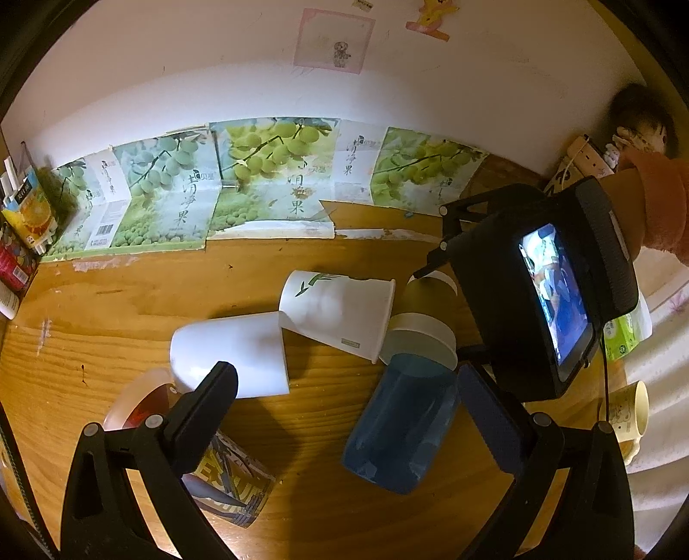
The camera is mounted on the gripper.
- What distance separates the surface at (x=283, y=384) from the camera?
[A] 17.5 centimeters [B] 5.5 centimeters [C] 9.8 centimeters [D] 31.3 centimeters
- A
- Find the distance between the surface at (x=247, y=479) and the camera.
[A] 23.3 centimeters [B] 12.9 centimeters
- B
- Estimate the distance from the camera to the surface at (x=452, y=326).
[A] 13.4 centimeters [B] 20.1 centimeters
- B
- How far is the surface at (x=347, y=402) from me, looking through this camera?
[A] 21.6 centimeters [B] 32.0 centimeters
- A
